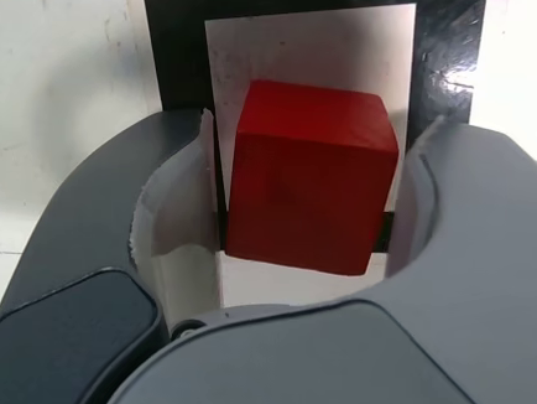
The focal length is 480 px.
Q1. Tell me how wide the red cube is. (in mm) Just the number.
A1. 39

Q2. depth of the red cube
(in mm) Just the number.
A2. 119

